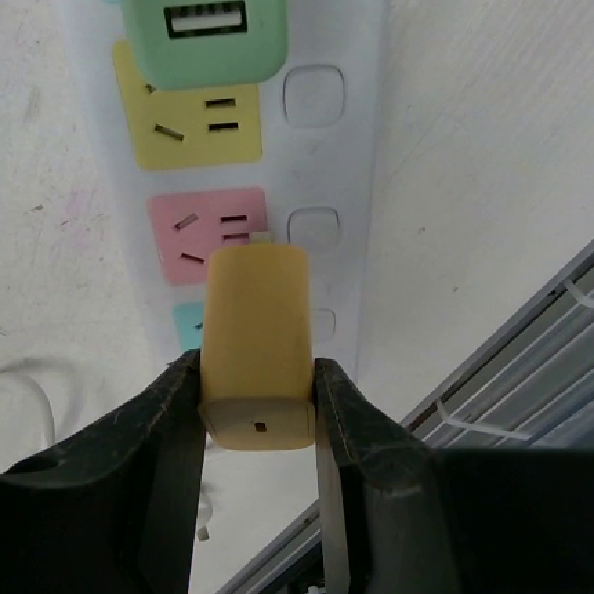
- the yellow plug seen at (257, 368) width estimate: 2.5 cm
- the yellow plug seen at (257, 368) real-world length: 5.4 cm
